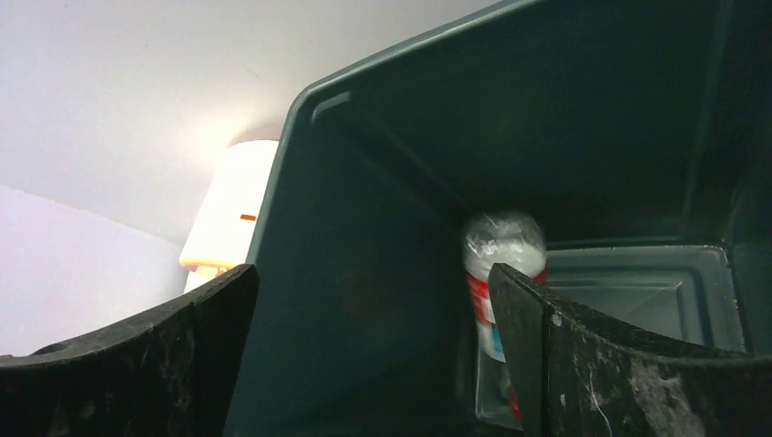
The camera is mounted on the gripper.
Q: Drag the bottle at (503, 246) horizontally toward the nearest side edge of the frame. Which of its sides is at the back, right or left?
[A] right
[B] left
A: [B]
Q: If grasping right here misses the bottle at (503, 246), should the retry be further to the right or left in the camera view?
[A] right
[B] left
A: [A]
